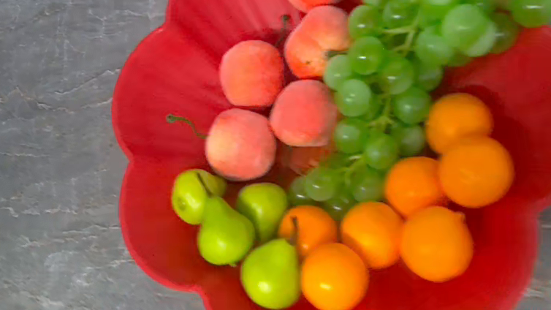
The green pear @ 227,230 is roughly 2.9 cm across.
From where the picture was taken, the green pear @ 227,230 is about 26.2 cm away.
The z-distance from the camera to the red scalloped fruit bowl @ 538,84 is 24.1 cm.
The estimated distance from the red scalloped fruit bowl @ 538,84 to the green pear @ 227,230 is 17.0 cm.
